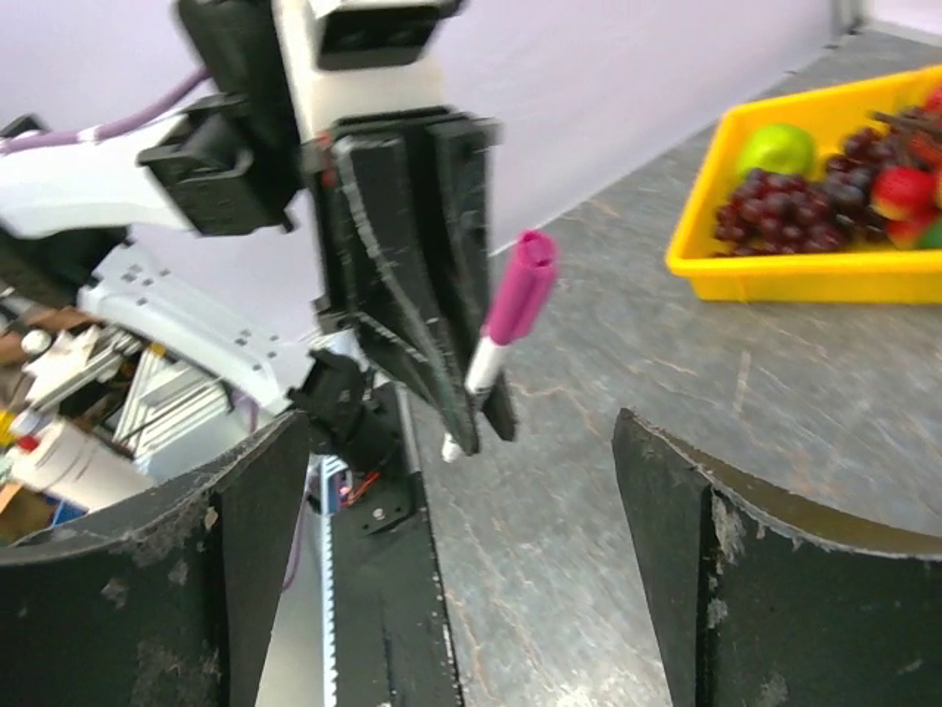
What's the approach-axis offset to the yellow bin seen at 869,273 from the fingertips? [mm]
about 238 mm
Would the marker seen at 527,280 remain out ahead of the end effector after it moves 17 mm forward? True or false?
true
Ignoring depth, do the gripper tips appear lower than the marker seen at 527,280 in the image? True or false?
true
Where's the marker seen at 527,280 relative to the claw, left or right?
right
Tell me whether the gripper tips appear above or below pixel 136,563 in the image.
above
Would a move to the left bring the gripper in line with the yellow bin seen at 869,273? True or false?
false
